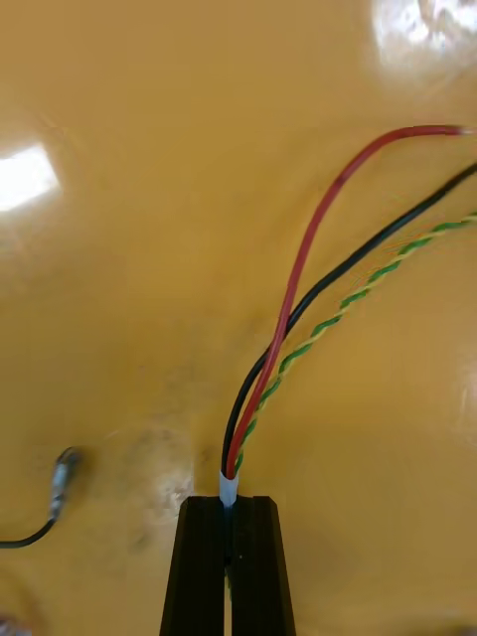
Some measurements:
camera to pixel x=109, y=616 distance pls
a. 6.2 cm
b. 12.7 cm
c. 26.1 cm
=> b. 12.7 cm
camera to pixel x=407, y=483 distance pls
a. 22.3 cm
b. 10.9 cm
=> b. 10.9 cm
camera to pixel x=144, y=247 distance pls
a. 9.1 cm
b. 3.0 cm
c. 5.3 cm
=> a. 9.1 cm
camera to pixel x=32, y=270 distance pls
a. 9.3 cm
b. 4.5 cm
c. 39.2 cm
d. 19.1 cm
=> a. 9.3 cm
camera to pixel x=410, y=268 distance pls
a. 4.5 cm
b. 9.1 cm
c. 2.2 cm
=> b. 9.1 cm
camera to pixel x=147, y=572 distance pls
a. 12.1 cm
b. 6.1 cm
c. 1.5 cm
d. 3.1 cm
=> a. 12.1 cm
